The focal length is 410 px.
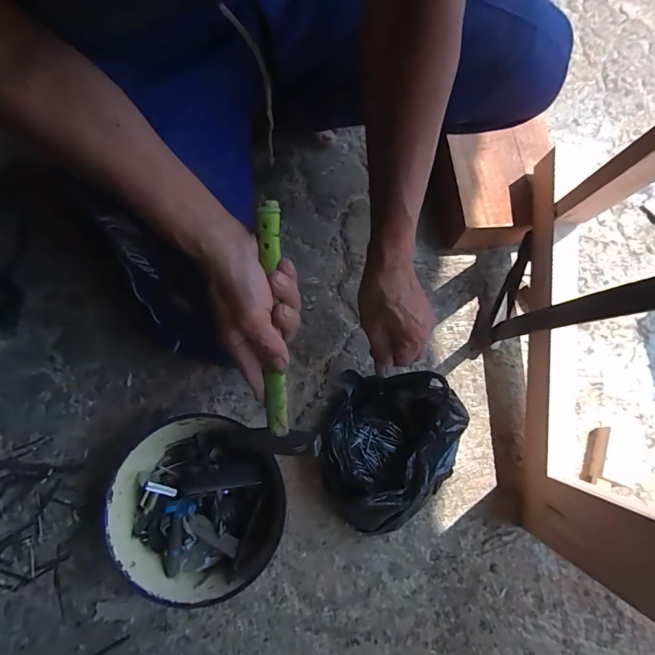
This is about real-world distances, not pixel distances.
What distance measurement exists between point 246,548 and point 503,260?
51.4 centimetres

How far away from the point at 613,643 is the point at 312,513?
1.258 ft

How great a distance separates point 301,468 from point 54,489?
30.2 cm

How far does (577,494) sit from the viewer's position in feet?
1.367

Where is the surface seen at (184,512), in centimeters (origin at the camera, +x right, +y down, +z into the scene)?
(-15.4, 20.0, 44.2)

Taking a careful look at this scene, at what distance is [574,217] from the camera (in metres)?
0.481

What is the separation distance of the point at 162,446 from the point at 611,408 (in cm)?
58.6

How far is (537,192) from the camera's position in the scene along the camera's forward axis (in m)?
0.554

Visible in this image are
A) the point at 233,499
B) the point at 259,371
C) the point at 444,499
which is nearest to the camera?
the point at 259,371

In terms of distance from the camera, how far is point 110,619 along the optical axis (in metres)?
0.467

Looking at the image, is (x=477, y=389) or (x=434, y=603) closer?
(x=434, y=603)

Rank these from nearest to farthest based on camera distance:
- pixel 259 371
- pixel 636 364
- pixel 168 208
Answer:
pixel 168 208, pixel 259 371, pixel 636 364

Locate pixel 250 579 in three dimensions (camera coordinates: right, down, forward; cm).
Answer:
(-7.7, 25.2, 40.8)

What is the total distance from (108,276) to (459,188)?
504 mm

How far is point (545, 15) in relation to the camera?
0.390 meters

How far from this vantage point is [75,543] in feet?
1.585

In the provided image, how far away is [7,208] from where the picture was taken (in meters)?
0.589

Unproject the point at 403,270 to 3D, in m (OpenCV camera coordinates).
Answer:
(0.076, -0.057, 0.411)

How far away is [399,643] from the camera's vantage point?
471 millimetres

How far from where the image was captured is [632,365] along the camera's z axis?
1.882 feet

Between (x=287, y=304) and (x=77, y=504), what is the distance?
373 millimetres

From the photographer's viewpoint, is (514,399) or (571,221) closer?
(571,221)
